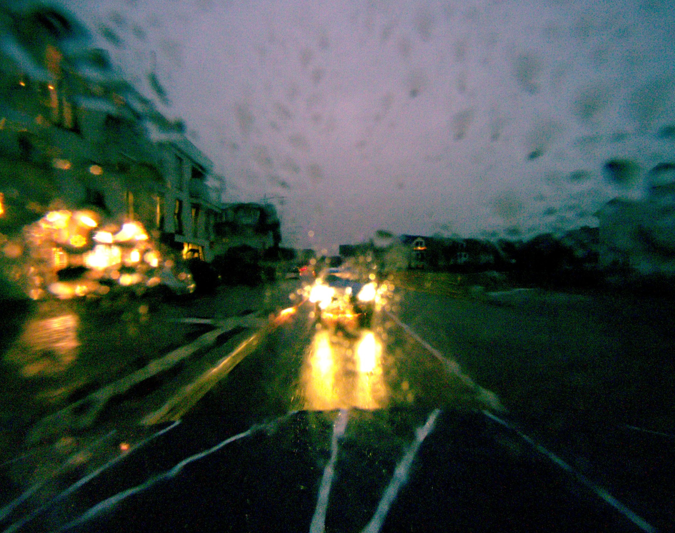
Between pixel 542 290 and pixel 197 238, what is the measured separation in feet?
79.7

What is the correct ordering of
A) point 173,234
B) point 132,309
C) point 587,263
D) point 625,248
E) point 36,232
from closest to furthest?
point 132,309 → point 36,232 → point 173,234 → point 625,248 → point 587,263

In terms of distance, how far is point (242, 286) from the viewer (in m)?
19.5

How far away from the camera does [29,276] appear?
8.68 meters

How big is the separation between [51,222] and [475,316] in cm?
1553

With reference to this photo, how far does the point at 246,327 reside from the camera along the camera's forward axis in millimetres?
7228

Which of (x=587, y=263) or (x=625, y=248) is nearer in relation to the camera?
(x=625, y=248)

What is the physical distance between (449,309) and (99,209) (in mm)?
16100

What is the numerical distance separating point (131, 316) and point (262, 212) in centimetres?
3354

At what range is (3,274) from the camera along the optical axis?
29.9 feet

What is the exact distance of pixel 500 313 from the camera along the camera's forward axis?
9.39 meters

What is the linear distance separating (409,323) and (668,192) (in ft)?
92.6

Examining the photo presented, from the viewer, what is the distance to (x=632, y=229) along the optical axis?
2336cm

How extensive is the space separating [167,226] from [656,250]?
122 feet

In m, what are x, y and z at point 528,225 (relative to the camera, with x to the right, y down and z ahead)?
(10.95, -2.31, 15.59)

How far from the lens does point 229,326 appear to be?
24.0 ft

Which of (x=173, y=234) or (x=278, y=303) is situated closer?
(x=278, y=303)

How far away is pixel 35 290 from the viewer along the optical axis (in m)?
10.1

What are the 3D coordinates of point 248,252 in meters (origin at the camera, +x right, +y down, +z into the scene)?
(-11.34, -1.80, 35.85)

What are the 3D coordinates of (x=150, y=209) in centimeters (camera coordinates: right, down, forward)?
(-1089, -331, 1648)

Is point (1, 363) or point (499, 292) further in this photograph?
point (499, 292)

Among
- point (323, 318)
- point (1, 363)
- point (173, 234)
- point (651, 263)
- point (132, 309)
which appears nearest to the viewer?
point (1, 363)

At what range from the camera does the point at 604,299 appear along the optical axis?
12.1 meters
